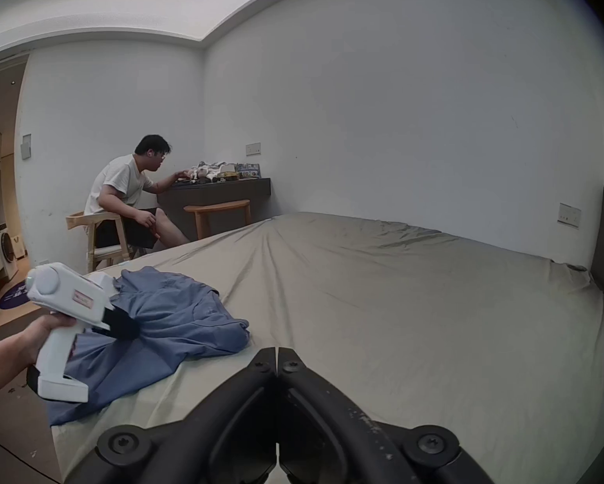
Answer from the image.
sensor-to-spot at (309, 110) distance:
1.3 metres
the spot at (374, 321) camera depth:
0.4 metres
the spot at (225, 175) distance to camera:
1.5 metres
depth of the spot at (256, 87):
1.5 metres
the spot at (309, 110) to the spot at (256, 87) dist:
0.6 metres
sensor-to-spot at (224, 181) distance:
1.4 metres
